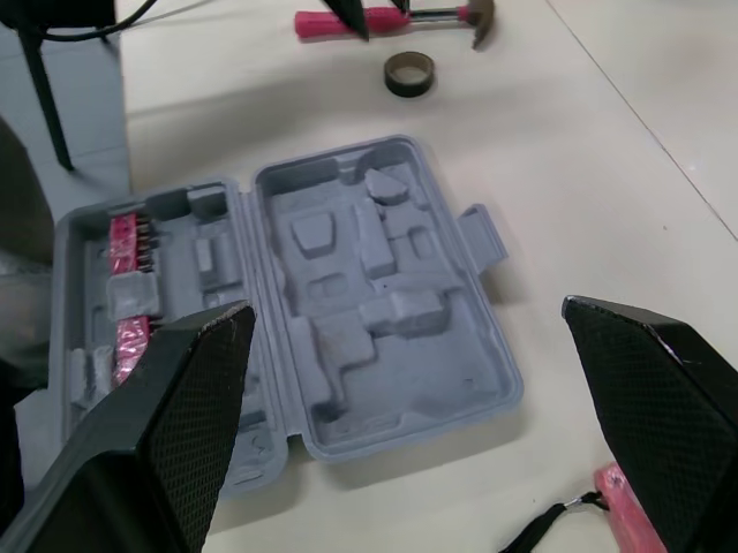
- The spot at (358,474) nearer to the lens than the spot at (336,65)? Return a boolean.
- True
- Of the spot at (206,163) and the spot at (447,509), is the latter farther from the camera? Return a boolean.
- False
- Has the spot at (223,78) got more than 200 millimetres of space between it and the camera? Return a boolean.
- True
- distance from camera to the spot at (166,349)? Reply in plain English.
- Its depth is about 71 millimetres.
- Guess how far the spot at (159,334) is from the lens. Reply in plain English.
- It's 74 millimetres away.
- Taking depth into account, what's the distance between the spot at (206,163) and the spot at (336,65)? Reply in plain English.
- They're about 142 millimetres apart.
